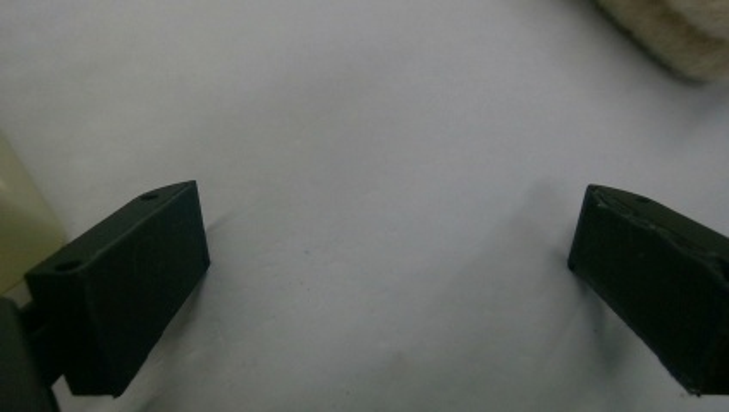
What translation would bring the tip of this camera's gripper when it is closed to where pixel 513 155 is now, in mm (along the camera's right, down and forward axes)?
(35, -17, 0)

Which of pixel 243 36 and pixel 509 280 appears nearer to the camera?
pixel 509 280

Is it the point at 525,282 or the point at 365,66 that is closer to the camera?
the point at 525,282

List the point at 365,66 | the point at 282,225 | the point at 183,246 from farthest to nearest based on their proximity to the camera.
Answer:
the point at 365,66
the point at 282,225
the point at 183,246

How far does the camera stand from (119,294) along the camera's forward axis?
0.198 ft

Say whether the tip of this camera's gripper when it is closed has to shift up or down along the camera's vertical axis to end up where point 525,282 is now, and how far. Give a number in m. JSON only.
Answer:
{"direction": "down", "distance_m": 0.018}

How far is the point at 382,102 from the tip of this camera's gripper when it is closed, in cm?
3.6

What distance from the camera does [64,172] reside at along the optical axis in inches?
4.15

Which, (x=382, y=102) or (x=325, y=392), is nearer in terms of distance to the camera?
(x=325, y=392)

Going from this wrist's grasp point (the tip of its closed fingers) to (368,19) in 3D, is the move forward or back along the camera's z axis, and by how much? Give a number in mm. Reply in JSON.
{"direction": "forward", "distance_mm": 21}

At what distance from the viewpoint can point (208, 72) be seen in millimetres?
121

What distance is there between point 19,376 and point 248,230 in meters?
0.057

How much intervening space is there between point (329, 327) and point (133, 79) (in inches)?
3.94

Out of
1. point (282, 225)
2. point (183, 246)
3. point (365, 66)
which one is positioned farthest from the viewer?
point (365, 66)

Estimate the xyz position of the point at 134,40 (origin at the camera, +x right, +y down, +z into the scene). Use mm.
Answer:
(-78, -56, 125)

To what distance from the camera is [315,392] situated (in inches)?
3.33

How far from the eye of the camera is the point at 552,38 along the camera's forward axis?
0.132 m

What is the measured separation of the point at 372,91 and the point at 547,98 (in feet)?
0.188

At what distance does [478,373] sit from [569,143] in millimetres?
74

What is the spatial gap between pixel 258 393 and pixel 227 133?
0.072 meters

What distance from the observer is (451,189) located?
10.6cm

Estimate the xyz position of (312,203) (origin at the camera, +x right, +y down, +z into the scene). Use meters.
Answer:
(-0.015, -0.001, 0.103)

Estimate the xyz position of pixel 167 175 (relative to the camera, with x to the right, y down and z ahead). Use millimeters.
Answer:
(-56, -9, 106)

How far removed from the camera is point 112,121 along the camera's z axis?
112 mm

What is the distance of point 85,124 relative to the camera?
0.112m

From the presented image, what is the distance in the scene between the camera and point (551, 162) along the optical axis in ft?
0.364

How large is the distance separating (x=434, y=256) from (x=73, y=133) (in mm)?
112
